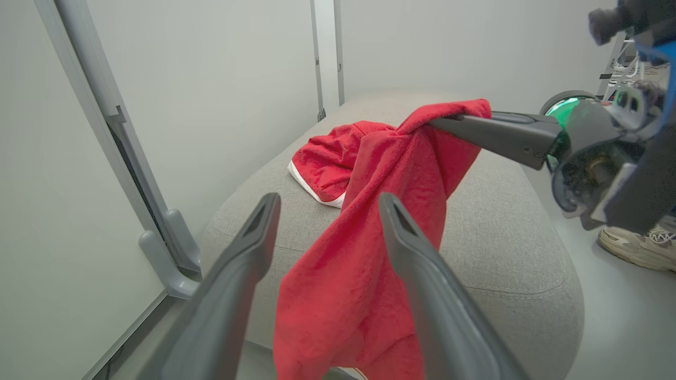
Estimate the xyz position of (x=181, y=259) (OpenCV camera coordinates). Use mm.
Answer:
(-405, 206, 669)

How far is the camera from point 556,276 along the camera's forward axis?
0.28 m

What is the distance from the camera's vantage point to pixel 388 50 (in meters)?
1.22

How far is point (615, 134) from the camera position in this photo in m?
0.12

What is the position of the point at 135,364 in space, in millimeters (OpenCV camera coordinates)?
(-444, 406, 546)

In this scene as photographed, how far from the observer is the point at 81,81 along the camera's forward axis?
42.4 cm

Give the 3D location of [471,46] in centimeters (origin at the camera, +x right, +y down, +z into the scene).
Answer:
(58.1, -58.3, 110.0)

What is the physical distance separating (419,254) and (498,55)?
134.0cm

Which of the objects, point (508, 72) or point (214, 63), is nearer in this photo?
point (214, 63)

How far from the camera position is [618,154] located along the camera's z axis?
0.11 m

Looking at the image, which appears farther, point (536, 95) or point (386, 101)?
point (536, 95)

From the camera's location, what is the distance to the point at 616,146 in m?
0.12

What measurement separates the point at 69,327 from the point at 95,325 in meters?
0.05

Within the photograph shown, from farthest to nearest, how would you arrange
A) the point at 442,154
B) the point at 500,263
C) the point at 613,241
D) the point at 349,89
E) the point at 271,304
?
the point at 349,89, the point at 613,241, the point at 271,304, the point at 500,263, the point at 442,154

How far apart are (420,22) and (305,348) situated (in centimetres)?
129.3

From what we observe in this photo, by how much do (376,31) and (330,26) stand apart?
9.14 inches

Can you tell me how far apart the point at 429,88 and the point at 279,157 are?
3.069ft

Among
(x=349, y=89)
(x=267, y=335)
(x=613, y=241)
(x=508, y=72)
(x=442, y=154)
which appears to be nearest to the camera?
(x=442, y=154)

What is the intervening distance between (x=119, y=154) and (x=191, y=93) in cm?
23.9

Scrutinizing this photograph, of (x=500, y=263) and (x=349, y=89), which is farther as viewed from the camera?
(x=349, y=89)

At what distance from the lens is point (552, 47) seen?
1.02 meters

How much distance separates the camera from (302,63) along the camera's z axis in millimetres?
1240

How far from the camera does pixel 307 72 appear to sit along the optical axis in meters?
1.30
